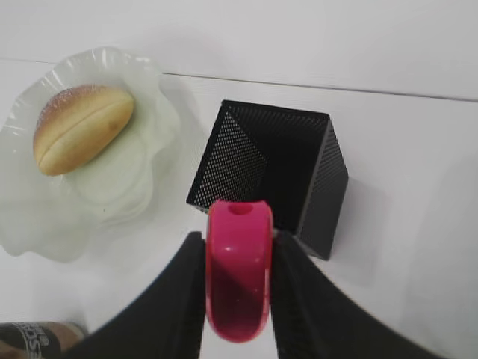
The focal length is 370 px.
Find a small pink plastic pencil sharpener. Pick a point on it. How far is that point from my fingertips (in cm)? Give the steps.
Where the fingertips would meet: at (237, 242), depth ≈ 12.1 cm
Small pink plastic pencil sharpener: at (237, 265), depth ≈ 10.3 cm
Forward = object depth - fingertip depth = 10.3 - 12.1 = -1.8 cm
Right of the fingertips ≈ 0.0 cm
Down from the fingertips ≈ 0.2 cm
Straight-line distance = √(forward² + right² + down²) = √((-1.8)² + 0.0² + 0.2²) = 1.8 cm
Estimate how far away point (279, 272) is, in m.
0.100
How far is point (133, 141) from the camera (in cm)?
39.4
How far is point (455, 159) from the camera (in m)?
0.273
